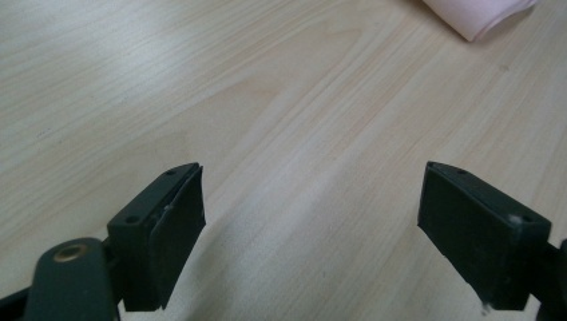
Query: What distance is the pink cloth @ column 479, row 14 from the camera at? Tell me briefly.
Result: About 0.178 m.
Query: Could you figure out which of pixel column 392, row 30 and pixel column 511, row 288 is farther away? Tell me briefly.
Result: Pixel column 392, row 30, I'd say.
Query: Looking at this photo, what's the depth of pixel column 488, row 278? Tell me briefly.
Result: Depth: 0.067 m.
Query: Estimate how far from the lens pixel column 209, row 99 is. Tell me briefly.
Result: It's about 0.154 m away.
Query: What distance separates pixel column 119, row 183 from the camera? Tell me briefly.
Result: Maybe 0.128 m.
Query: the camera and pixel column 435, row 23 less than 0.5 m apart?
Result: yes
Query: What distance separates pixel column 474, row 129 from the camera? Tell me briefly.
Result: Looks like 0.154 m.
